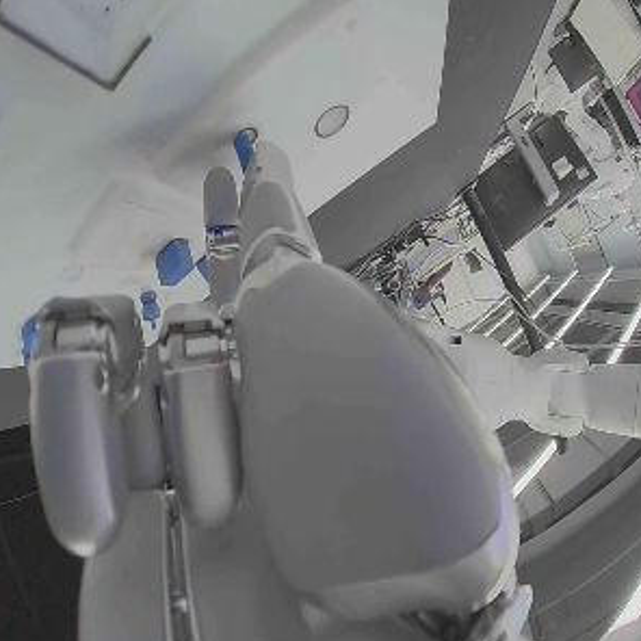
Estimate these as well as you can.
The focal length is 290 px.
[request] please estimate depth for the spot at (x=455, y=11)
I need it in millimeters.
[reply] 115 mm
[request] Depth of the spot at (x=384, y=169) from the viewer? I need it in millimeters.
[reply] 266 mm
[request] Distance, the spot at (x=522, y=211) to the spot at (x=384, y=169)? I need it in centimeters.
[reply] 124.9 cm
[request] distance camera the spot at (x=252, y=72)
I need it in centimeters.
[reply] 9.7 cm
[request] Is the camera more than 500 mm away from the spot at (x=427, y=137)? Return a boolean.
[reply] False
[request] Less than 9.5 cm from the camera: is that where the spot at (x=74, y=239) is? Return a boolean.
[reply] False
